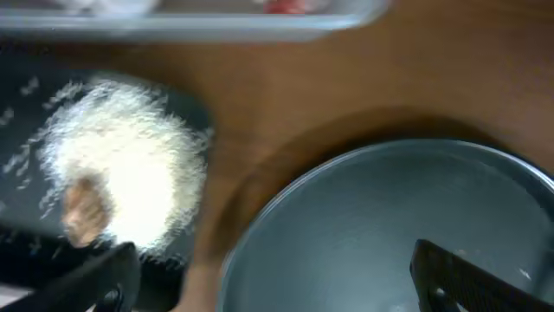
(1) Moving forward 30 cm along where it's aimed, does the hand stay short of the flat tray seen at (x=22, y=104)?
Solution: no
(2) In order to align with the flat tray seen at (x=22, y=104), should the arm translate left or right? Tell me briefly.
Solution: Going by the photo, left.
(3) Do I correct left or right to get aligned with the round tray seen at (x=389, y=208)? Tell me briefly.
Solution: Should be right.
(4) In the robot's wrist image, does the tool tip move up or down to aim at the flat tray seen at (x=22, y=104)? Answer in a sentence.
Solution: Go up to aim at the flat tray seen at (x=22, y=104).
